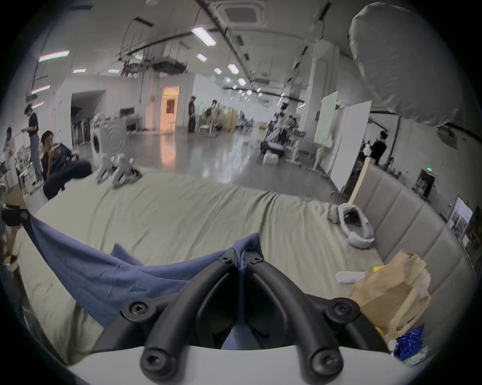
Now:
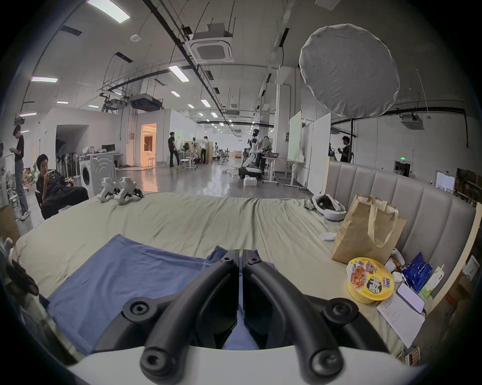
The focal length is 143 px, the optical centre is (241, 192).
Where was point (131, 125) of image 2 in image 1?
[152, 88]
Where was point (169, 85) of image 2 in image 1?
[195, 48]
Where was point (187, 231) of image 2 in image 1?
[173, 242]
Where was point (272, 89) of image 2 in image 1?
[306, 62]
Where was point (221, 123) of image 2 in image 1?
[249, 91]
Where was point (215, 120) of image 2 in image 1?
[242, 87]
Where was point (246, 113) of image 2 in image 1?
[277, 84]
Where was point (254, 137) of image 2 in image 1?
[282, 111]
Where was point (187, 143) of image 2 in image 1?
[209, 110]
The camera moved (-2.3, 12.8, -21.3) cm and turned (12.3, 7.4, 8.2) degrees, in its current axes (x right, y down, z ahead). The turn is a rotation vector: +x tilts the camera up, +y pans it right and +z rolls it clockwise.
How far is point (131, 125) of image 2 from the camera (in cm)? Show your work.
In image 1: (152, 88)
Lens distortion: too large to triangulate
Depth by eye ≈ 542.8 cm
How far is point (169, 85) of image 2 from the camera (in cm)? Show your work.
In image 1: (195, 48)
Lens distortion: too large to triangulate
Depth by eye ≈ 525.3 cm
